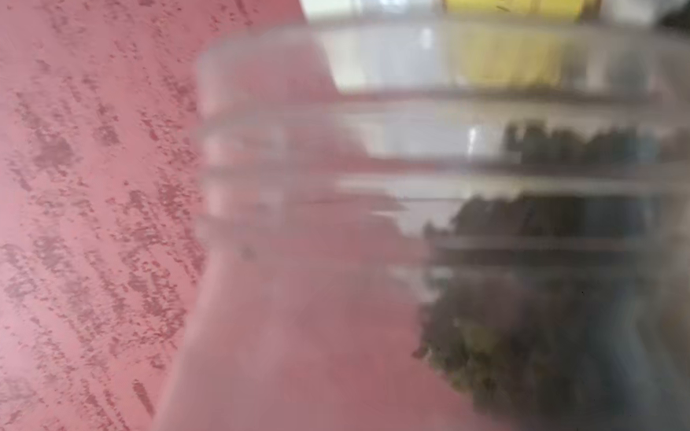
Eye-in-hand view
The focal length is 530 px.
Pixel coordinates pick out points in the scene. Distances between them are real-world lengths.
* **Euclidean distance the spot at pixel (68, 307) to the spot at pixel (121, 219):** 7.2 cm
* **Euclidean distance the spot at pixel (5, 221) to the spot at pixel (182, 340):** 13.8 cm
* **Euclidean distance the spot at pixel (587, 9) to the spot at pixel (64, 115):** 34.6 cm
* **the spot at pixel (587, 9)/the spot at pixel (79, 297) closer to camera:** the spot at pixel (587, 9)
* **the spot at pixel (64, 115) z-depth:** 40.8 cm
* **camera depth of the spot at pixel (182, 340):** 44.3 cm
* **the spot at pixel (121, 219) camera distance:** 42.6 cm
